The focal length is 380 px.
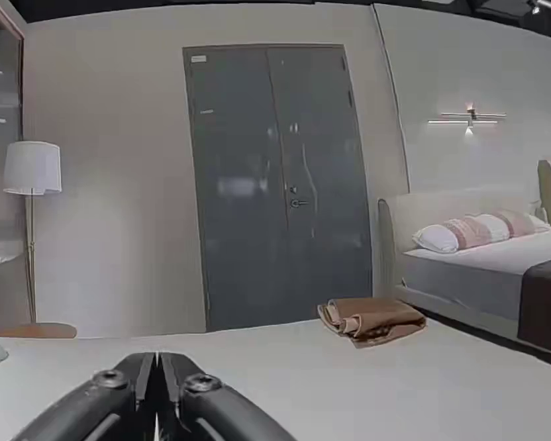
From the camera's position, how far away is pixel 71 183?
101.92 inches

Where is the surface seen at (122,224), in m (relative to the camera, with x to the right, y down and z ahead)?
(-1.158, 0.035, 2.699)

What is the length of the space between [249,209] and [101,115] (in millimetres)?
1400

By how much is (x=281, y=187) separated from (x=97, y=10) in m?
2.198

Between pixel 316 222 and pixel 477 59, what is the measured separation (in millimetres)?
2635

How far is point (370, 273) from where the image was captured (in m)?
3.279

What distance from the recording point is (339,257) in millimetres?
3197

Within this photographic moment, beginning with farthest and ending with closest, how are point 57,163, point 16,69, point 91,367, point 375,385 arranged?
point 16,69 > point 57,163 > point 91,367 > point 375,385

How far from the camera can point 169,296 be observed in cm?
280.2

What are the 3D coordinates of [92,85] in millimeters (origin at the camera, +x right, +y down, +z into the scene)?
(-1429, -1100, 2638)

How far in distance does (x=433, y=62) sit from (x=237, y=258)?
2.717 m

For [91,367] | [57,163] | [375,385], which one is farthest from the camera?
[57,163]

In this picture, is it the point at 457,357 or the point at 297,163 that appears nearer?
the point at 457,357

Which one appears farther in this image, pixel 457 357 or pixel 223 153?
pixel 223 153

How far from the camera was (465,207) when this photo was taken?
10.634 feet

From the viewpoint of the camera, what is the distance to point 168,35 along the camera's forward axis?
2799mm

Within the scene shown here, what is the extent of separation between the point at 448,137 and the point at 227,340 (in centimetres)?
315.2

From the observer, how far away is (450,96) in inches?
137.55

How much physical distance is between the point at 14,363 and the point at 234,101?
2.532 m

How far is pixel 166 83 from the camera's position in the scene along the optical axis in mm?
2796

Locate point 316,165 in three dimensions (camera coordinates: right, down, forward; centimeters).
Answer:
(35.2, -45.0, 313.0)

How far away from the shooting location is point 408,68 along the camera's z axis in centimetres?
337.6
